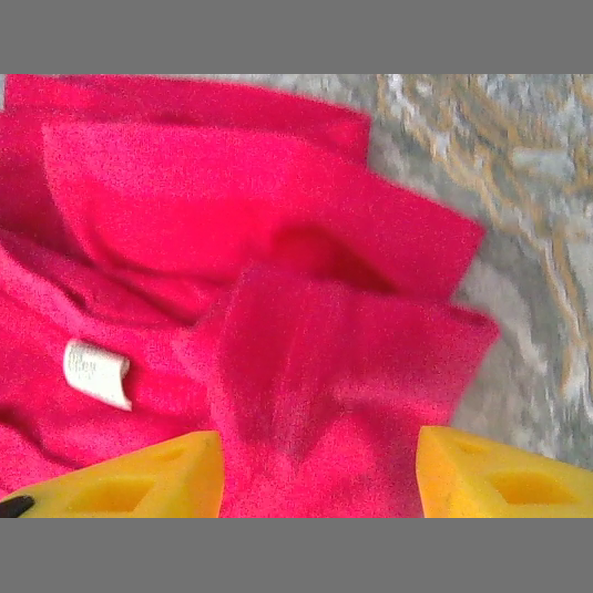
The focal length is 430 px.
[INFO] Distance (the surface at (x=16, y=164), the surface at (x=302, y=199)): 136 mm
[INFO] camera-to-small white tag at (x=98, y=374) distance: 144 mm
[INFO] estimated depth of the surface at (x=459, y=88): 123 mm
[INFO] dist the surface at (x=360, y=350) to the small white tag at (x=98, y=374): 90 mm
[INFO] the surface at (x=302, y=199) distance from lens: 122 mm
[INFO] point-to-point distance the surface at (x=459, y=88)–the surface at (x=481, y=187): 30 mm
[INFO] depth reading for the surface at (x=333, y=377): 106 mm
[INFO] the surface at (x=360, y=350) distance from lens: 107 mm
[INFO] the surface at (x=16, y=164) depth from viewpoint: 183 mm
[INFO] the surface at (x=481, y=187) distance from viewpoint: 122 mm
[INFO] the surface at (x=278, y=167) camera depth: 124 mm
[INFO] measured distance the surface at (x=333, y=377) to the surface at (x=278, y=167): 61 mm
